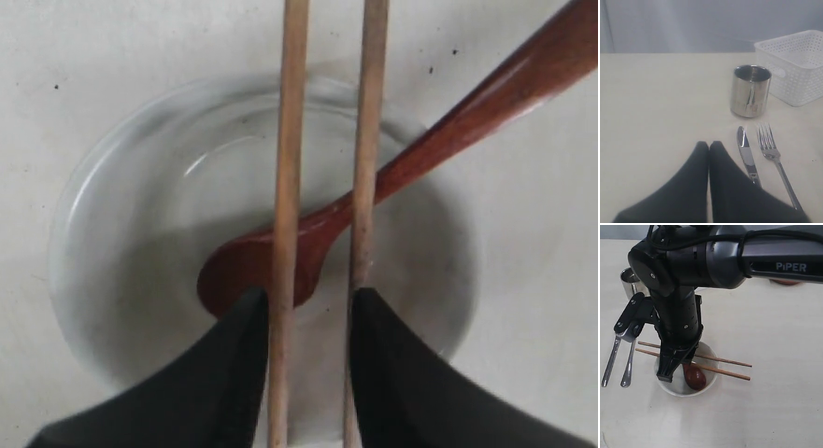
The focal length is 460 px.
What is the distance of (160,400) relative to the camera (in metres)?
0.065

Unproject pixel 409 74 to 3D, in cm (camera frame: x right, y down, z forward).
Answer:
(4.1, -4.9, 17.1)

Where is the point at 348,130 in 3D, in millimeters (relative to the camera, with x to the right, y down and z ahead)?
(18, -28, 170)

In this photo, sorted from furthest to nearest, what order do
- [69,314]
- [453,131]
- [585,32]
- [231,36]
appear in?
[231,36] → [69,314] → [453,131] → [585,32]

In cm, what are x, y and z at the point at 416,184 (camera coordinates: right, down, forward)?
(3.8, -0.7, 14.7)

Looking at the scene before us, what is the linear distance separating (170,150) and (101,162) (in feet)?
0.098

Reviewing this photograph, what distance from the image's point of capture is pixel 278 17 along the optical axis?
16.2 centimetres

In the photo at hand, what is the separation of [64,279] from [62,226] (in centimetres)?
1.7

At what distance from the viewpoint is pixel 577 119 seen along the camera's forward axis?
7.10 inches

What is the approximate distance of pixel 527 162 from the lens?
7.30 inches

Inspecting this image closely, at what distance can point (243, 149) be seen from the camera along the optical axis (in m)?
0.172

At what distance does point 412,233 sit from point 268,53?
0.083 meters

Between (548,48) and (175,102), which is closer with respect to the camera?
(548,48)

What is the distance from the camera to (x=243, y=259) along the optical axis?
0.564 feet

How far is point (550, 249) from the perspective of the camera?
200mm

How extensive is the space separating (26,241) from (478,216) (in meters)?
0.186

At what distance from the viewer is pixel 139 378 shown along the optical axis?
0.512 ft

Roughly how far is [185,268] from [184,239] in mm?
12

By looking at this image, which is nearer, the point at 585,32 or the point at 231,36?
the point at 585,32

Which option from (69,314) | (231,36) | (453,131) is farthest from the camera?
(231,36)

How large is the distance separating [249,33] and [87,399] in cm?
18.2

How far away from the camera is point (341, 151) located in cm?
17.4

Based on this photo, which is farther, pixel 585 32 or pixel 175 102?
pixel 175 102
